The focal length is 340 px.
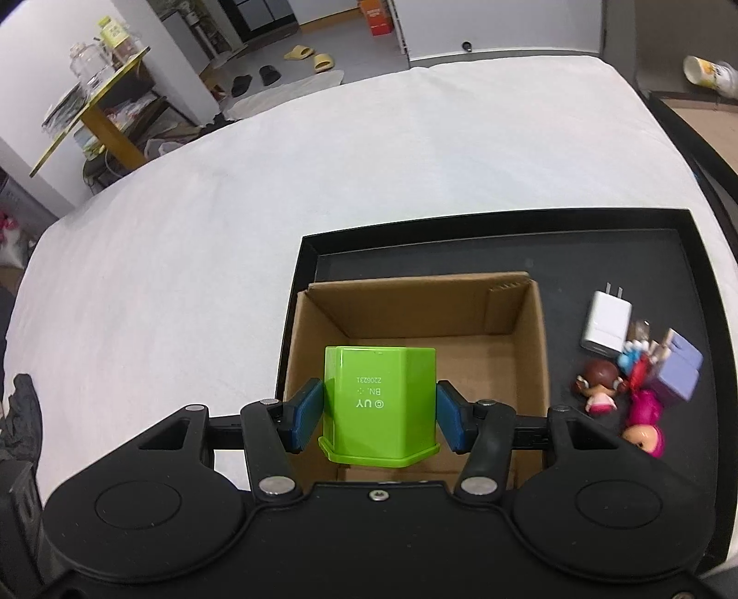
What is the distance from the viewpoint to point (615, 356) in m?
0.216

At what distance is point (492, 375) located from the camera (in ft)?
0.789

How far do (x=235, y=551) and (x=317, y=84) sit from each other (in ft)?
5.497

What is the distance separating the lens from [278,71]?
155.3 centimetres

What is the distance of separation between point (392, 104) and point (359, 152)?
0.352 feet

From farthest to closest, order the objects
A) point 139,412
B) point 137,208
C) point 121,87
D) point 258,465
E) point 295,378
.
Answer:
1. point 121,87
2. point 137,208
3. point 139,412
4. point 295,378
5. point 258,465

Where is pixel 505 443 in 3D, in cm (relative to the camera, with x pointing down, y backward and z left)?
(3.2, -7.1, -2.9)

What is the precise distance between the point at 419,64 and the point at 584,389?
1397 mm

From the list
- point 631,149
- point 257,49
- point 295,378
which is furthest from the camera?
point 257,49

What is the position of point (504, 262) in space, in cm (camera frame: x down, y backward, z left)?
(-3.7, -28.1, -10.7)

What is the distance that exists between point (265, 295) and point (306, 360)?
160mm

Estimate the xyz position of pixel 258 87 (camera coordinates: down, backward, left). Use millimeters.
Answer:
(-1186, -1528, 662)

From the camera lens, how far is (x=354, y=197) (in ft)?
1.224

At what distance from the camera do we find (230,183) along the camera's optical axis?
1.522 feet

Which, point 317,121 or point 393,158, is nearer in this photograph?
point 393,158

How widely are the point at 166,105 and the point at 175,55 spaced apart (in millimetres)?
279

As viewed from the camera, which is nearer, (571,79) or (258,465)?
(258,465)

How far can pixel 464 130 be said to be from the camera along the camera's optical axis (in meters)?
0.374

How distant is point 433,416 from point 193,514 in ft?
0.313

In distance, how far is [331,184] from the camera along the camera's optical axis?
15.51 inches

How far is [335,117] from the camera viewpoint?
0.458 m

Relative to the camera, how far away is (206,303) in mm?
368

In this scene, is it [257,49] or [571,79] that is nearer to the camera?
[571,79]
